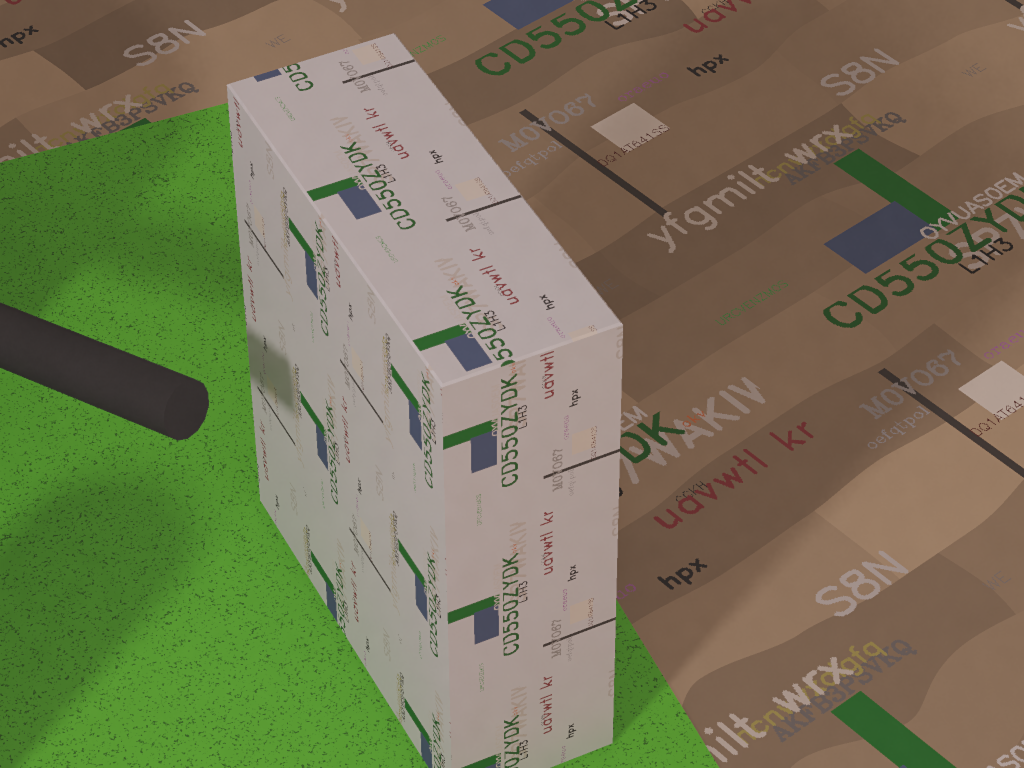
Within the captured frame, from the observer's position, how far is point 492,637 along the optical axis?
1.12 metres

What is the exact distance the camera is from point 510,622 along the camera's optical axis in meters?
1.12

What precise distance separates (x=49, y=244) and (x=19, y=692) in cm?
25.0

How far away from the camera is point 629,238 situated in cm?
139.7

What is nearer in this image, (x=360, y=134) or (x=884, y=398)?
(x=360, y=134)

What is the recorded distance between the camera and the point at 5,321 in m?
1.17

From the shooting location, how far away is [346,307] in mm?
1098

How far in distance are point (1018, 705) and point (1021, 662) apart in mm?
21

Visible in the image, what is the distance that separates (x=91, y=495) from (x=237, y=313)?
0.12 metres

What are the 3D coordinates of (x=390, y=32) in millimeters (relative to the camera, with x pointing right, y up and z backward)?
(-55, 159, -1501)

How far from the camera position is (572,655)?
115.0cm

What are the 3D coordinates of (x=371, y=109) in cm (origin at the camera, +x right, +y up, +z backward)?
(-4.8, 9.4, -113.2)

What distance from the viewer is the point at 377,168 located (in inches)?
43.66

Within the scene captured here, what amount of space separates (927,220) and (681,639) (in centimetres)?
26.4

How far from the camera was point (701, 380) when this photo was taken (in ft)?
4.37

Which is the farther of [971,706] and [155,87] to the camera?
[155,87]

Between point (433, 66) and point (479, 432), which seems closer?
point (479, 432)
